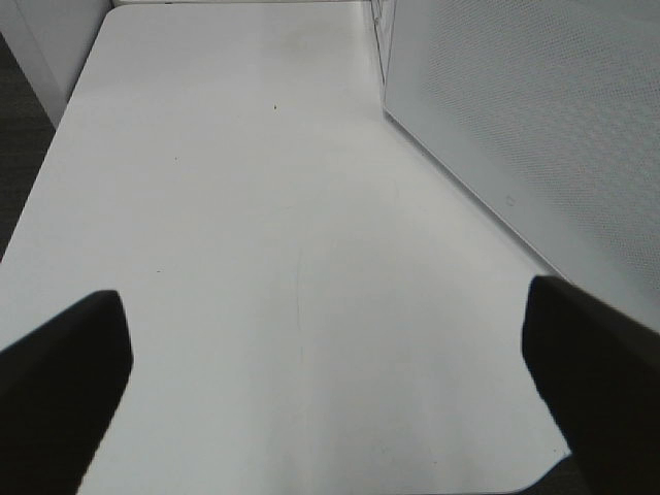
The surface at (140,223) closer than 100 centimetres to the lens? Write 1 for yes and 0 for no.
1
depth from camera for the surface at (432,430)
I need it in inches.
~14.0 inches
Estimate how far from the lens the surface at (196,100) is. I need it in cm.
~58.3 centimetres
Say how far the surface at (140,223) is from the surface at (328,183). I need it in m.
~0.180 metres
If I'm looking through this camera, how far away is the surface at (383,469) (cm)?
~34.0 centimetres
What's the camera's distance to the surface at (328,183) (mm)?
~500 millimetres
